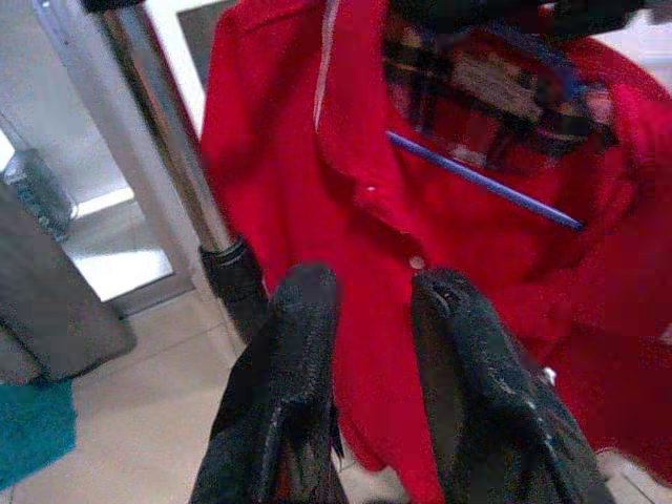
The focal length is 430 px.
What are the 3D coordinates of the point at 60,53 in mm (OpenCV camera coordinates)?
(-538, -385, 827)

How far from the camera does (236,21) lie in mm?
255

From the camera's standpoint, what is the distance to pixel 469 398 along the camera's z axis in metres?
0.06

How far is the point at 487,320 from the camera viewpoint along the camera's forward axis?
0.07m

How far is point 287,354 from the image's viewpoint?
0.07m

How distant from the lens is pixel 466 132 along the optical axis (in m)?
0.27

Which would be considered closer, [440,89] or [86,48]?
[440,89]

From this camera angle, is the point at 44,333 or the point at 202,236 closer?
the point at 202,236

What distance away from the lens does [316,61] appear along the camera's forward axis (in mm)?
261

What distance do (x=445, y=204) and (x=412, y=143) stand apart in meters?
0.05

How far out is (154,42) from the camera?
0.14 m

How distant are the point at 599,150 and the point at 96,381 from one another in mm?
1182

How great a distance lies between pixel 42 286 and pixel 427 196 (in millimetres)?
898

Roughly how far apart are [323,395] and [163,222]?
109.8 cm

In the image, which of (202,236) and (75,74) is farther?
(75,74)

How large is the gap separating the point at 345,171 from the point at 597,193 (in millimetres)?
145

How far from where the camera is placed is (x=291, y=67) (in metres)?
0.27

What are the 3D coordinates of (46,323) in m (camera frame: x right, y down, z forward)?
(-0.628, 0.154, 0.919)

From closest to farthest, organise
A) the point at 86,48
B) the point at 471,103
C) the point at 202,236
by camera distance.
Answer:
the point at 202,236 < the point at 471,103 < the point at 86,48

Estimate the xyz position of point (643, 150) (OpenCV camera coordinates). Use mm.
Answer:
(149, -50, 210)

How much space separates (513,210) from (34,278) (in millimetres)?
942

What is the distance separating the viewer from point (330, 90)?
25.4 centimetres

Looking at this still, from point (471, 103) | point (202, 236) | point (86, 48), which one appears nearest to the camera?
point (202, 236)
